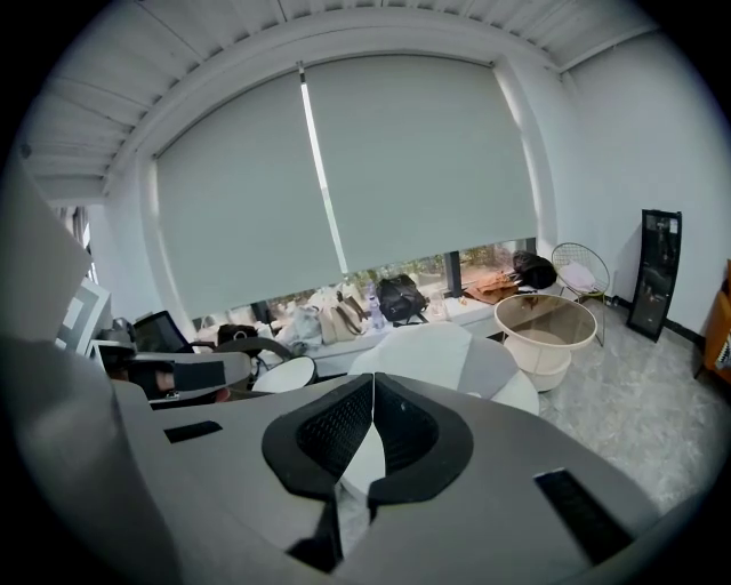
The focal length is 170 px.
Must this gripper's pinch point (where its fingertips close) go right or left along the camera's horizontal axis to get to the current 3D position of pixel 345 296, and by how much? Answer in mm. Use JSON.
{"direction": "left", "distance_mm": 188}

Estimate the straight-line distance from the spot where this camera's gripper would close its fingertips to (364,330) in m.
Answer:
1.06

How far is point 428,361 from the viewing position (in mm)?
781

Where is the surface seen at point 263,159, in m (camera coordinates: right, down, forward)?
(-0.777, -0.949, 0.914)

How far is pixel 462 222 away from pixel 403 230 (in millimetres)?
445

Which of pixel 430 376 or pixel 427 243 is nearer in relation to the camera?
pixel 430 376

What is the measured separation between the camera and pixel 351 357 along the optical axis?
3.901ft

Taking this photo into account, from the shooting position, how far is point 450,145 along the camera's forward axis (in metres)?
0.95

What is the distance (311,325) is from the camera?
3.460 ft

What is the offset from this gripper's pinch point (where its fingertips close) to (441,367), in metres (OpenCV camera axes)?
(0.336, 0.304, 0.653)

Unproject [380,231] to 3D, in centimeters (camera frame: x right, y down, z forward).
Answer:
(5.3, -41.7, 112.1)

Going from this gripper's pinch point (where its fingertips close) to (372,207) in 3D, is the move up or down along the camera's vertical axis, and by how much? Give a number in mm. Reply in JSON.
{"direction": "up", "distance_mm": 623}

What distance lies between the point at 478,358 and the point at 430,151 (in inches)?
51.71

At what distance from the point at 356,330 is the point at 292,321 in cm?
44.3

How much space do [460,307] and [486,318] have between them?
0.22 meters

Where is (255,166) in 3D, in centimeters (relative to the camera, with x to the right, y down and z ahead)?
(-84.2, -90.9, 92.3)

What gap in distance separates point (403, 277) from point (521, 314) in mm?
960

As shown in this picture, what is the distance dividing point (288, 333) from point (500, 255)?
6.691 ft

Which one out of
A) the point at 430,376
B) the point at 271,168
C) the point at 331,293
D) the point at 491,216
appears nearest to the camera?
the point at 430,376

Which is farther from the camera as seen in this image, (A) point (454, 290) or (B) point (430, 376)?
(A) point (454, 290)

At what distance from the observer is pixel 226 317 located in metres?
1.57

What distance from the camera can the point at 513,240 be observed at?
117.3cm

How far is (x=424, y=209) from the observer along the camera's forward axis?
3.565ft

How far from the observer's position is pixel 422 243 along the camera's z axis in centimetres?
115.6

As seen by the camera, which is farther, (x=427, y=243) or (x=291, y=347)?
(x=427, y=243)

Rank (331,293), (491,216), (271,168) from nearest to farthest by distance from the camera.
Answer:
(271,168)
(491,216)
(331,293)

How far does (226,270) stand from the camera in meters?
1.13
